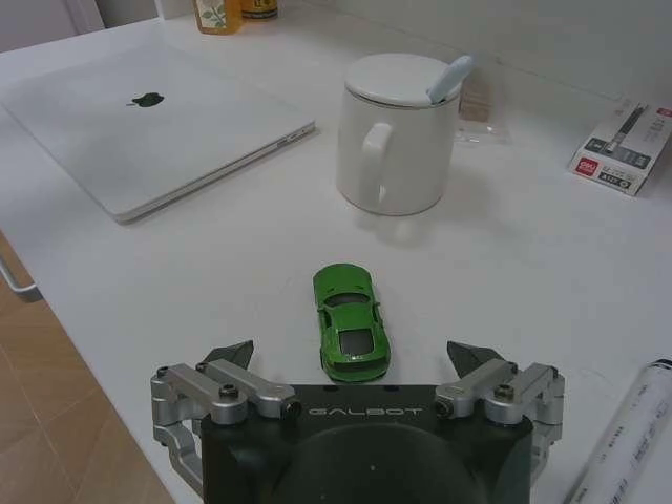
Report the point-to-point distance between the spot at column 222, row 44 and the green toy car at column 351, row 334. Report lengths in inches. No need to be exact.
=> 21 inches
From the spot at column 491, row 38, how far is the white mug at column 396, row 135? Report lengths in inches. No need to be exact.
=> 15 inches
Find the depth of the spot at column 222, row 44. Report lengths in inches. No need to be exact.
=> 23 inches
Is the spot at column 62, row 307 less than 7.2 inches from the camera?
=> nope
